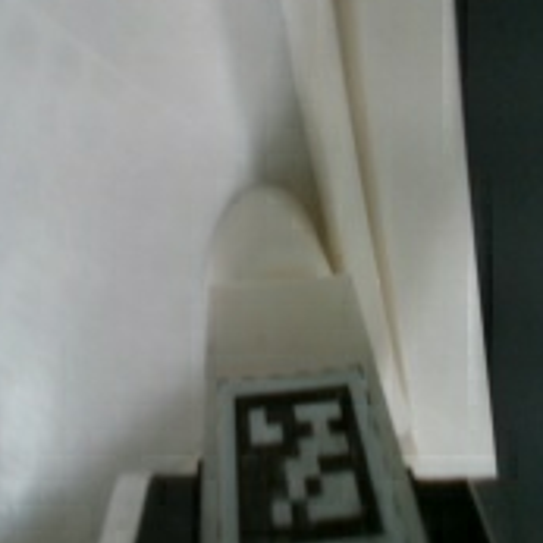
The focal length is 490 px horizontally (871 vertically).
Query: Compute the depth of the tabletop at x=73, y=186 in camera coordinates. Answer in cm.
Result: 12.7 cm or so.
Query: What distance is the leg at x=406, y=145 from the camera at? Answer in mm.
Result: Maybe 111 mm.
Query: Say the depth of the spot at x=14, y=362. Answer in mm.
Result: It's 134 mm away.
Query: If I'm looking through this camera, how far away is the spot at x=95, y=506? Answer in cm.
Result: I'd say 14.8 cm.
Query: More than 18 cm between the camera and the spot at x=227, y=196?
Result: no
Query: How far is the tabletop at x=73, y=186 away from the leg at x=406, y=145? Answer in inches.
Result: About 3.2 in apart.
